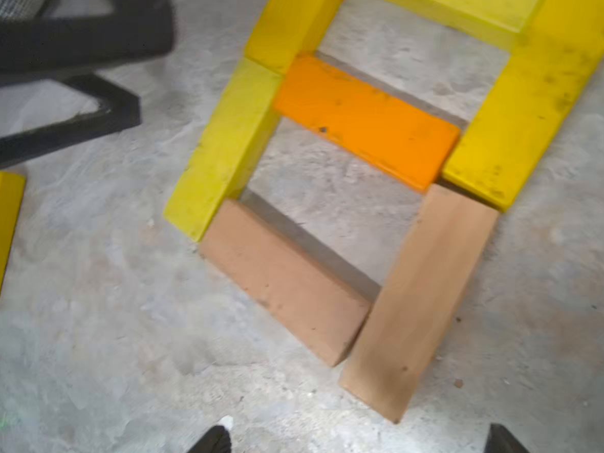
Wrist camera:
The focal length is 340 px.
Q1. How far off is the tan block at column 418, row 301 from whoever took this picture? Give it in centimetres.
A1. 14.4 centimetres

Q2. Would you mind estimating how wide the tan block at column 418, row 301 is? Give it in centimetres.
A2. 3.1 centimetres

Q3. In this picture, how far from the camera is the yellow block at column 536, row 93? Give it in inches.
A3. 5.4 inches

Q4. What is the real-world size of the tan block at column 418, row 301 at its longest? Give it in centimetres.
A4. 9.1 centimetres

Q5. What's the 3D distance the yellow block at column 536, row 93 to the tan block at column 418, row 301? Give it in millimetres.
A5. 92 millimetres

